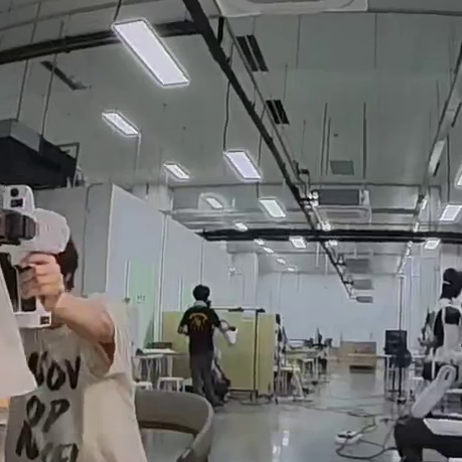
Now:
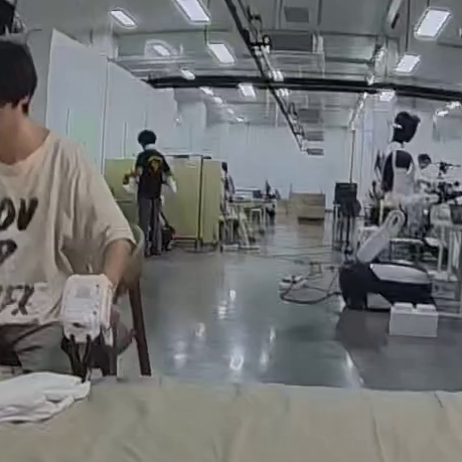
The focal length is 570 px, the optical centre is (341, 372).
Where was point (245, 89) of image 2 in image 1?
[295, 241]
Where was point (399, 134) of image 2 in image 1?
[446, 290]
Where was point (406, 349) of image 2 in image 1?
out of view
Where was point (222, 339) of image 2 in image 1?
out of view
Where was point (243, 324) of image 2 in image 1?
out of view
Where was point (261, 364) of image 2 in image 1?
out of view
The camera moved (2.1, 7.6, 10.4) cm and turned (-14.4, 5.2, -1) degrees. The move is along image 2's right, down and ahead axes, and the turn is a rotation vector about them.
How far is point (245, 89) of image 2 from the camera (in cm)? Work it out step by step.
Match in image 1: (295, 241)
Lens distortion: too large to triangulate
Estimated depth ~ 700.6 cm
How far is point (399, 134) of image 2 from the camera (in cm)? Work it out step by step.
Match in image 1: (446, 290)
Lens distortion: too large to triangulate
Estimated depth ~ 415.7 cm
